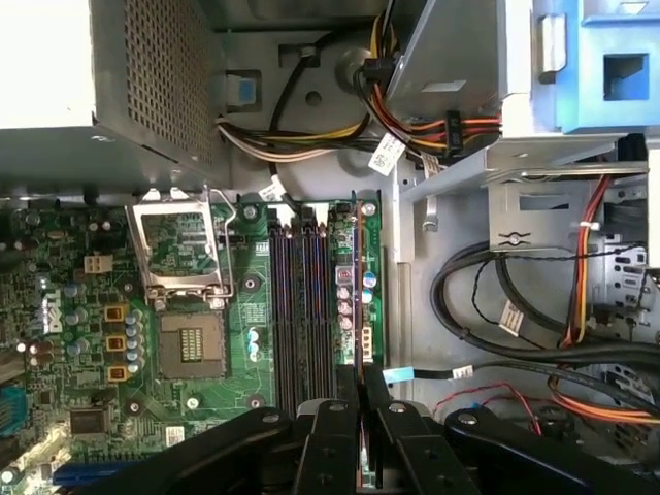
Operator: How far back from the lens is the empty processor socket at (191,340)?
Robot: about 25.0 cm
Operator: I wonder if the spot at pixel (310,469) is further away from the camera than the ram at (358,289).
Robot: no
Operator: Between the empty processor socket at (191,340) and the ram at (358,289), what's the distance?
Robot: about 10.7 cm
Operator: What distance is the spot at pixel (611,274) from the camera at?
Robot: about 26.2 cm
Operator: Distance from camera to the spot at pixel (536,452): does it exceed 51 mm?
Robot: yes
